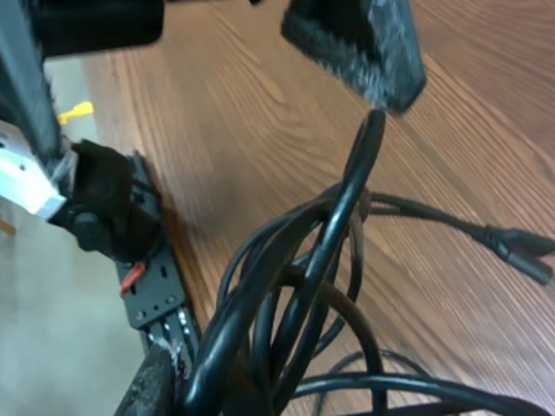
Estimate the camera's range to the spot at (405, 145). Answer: Depth: 52.2 centimetres.
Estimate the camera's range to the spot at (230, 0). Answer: Depth: 76.8 centimetres.
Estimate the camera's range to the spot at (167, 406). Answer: Depth: 6.8 centimetres.
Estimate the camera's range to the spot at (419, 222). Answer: Depth: 47.5 centimetres.
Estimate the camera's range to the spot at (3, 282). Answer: Depth: 189.7 centimetres.
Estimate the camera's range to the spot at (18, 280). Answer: Depth: 187.0 centimetres.
